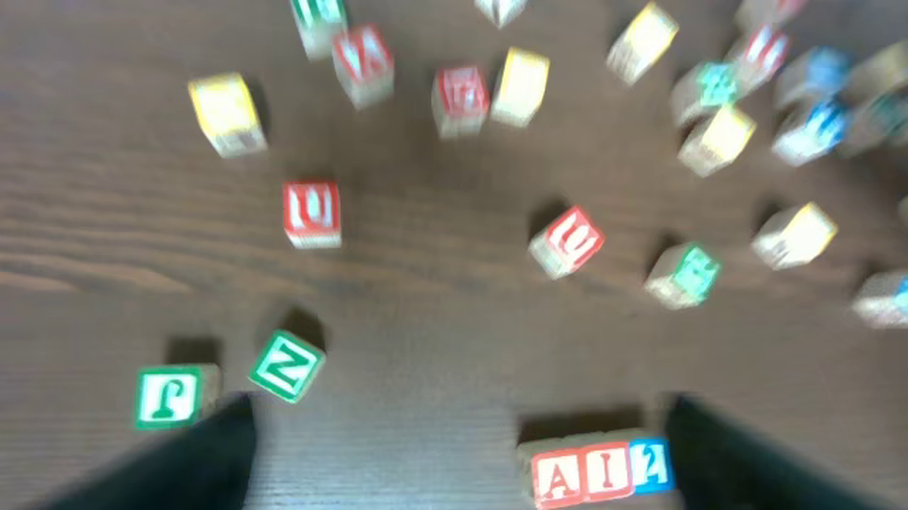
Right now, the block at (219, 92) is 10.1 inches from the gripper tips.
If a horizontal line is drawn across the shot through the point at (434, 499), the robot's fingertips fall above it.
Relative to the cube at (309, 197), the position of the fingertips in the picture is lower.
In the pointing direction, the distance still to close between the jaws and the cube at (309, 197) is 7.2 inches.
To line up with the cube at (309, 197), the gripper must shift left.
